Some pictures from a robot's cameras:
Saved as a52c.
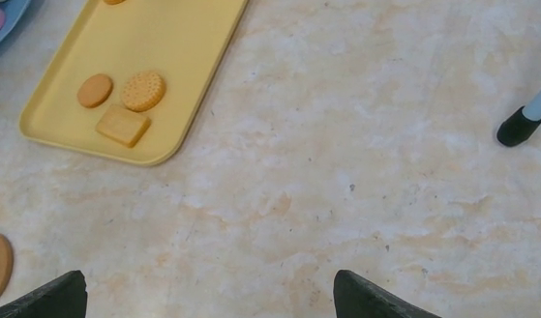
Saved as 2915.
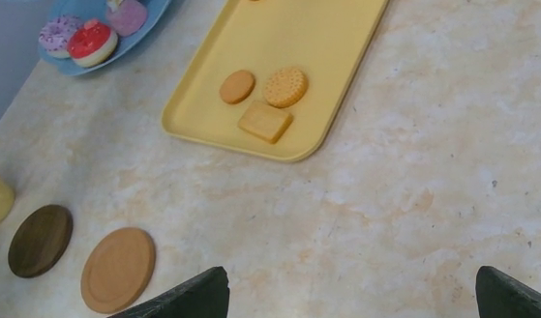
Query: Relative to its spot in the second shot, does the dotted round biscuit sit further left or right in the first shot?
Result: left
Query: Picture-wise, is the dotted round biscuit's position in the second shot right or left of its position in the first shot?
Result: right
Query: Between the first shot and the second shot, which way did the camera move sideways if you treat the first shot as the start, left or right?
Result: left
